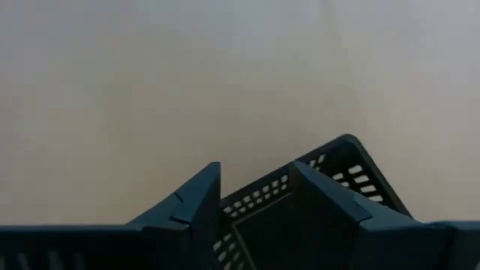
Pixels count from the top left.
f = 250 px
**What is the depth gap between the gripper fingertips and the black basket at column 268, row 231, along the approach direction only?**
6 centimetres

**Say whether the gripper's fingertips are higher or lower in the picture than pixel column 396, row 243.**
higher

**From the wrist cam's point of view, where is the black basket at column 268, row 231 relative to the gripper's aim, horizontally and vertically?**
right by 1 centimetre / down by 8 centimetres

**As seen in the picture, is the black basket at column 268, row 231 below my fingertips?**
yes

